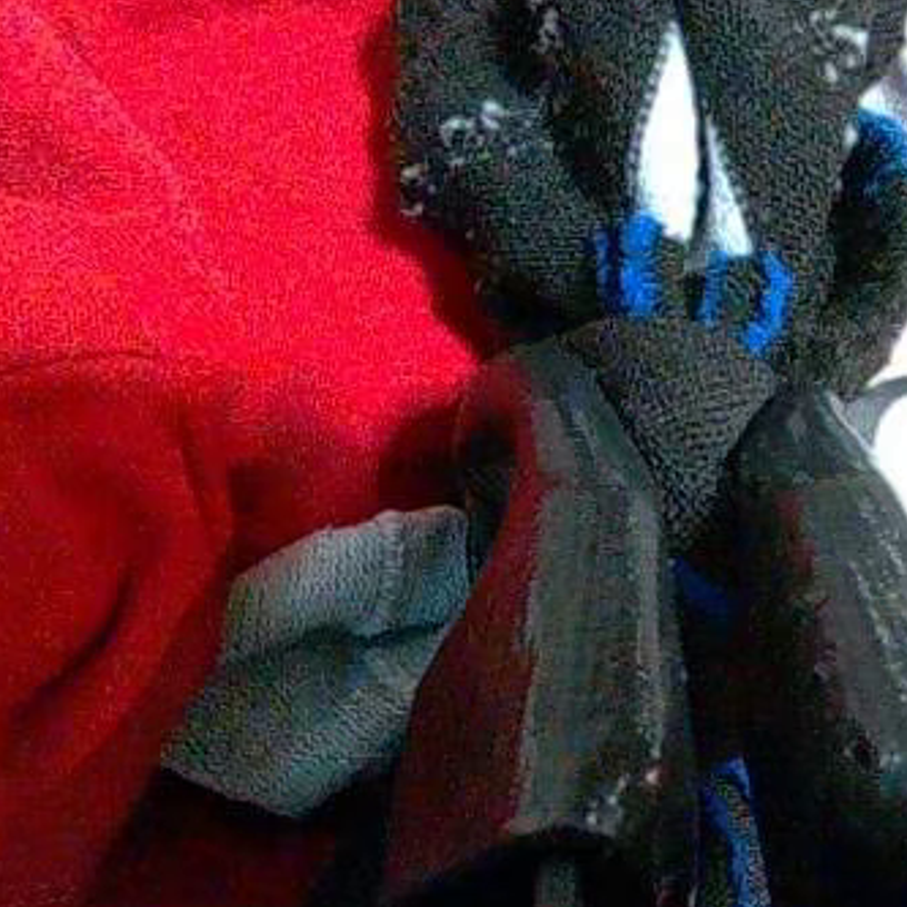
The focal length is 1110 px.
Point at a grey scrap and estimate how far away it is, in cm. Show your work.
Location: (314, 668)
Edge pixels: (256, 807), (382, 514)
Size in pixels = √((382 − 256)² + (807 − 514)²) = 319 px
Actual size ≈ 2.7 cm
Distance = focal length × actual size / size in pixels = 1110 × 2.7 / 319 = 9.4 cm
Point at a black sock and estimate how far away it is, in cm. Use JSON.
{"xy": [652, 55], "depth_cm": 9.9}
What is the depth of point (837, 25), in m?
0.107
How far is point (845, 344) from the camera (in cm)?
10.3
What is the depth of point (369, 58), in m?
0.132
